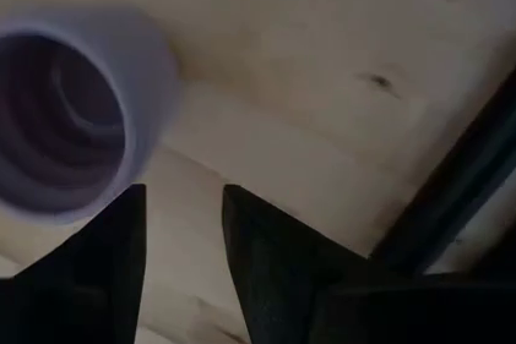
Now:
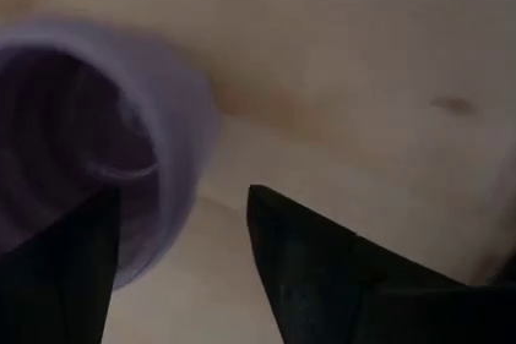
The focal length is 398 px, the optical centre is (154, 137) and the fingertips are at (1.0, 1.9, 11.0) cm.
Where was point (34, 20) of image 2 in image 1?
[29, 5]
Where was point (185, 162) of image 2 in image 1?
[147, 131]
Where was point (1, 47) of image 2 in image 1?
[5, 35]
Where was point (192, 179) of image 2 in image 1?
[153, 140]
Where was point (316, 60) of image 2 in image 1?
[267, 36]
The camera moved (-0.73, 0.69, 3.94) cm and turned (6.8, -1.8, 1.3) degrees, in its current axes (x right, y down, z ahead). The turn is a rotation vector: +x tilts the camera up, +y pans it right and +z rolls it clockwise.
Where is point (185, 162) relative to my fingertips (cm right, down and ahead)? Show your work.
In image 1: (147, 131)
Lens distortion: small
With the camera's turn undone = (147, 131) rotated by (-6.8, 1.8, -1.3) degrees = (160, 178)
Parallax in x = 160 − 185 = -25 px
Pixels from centre = 160 − 154 = 6 px
Depth = (focal length × move right − pixels from centre × move ahead) / parallax = (398 × (-0.73) − 6 × 3.94) / (-25) = (-290.54 − 23.64) / (-25) = -314.18 / (-25) = 12.6 cm
Right of the camera = (x − centre x) × depth / focal length = (185 − 154) × 12.6 / 398 = 1.0 cm
Down from the camera = (y − centre y) × depth / focal length = (162 − 137) × 12.6 / 398 = 0.8 cm
From the fingertips = (right, down, depth) − fingertips = (1.0, 0.8, 12.6) − (1.0, 1.9, 11.0) = (0.0, -1.1, 1.6) cm
Is that point where the fingertips would close? no
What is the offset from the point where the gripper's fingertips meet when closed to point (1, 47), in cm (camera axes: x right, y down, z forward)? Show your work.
In image 1: (5, 35)
Lens distortion: small
With the camera's turn undone = (5, 35) rotated by (-6.8, 1.8, -1.3) degrees = (21, 88)
Parallax in y = 88 − 47 = 41 px
Pixels from centre = 88 − 137 = -49 px
Depth = (focal length × move down − pixels from centre × move ahead) / parallax = (398 × 0.69 − (-49) × 3.94) / 41 = (274.62 − (-193.06)) / 41 = 467.68 / 41 = 11.4 cm
Right of the camera = (x − centre x) × depth / focal length = (1 − 154) × 11.4 / 398 = -4.4 cm
Down from the camera = (y − centre y) × depth / focal length = (47 − 137) × 11.4 / 398 = -2.6 cm
From the fingertips = (right, down, depth) − fingertips = (-4.4, -2.6, 11.4) − (1.0, 1.9, 11.0) = (-5.4, -4.5, 0.4) cm
Is that point where the fingertips would close? no
